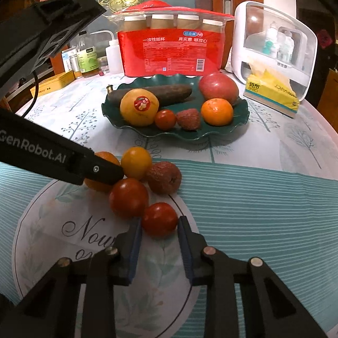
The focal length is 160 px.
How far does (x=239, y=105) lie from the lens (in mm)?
239

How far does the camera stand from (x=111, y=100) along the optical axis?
0.769 feet

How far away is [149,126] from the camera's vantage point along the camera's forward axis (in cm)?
21.0

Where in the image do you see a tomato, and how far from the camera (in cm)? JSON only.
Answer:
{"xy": [159, 219], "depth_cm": 10.9}

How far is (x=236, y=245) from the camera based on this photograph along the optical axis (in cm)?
11.7

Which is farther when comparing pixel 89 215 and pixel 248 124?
pixel 248 124

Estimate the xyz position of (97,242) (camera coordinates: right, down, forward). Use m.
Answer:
(-0.062, 0.064, 0.117)

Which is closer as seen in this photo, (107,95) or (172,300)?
(172,300)

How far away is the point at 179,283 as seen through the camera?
0.098 m

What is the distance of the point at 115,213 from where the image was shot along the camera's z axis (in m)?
0.119

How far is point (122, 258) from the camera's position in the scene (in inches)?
2.67

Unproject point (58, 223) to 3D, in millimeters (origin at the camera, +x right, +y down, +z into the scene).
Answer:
(-111, 54, 125)

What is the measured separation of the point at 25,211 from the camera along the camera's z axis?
129 millimetres

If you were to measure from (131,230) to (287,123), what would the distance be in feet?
1.134

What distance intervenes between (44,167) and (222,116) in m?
0.201

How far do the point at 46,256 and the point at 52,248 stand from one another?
0.012m

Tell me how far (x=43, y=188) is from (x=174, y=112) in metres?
0.218

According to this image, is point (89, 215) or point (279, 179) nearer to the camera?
point (89, 215)
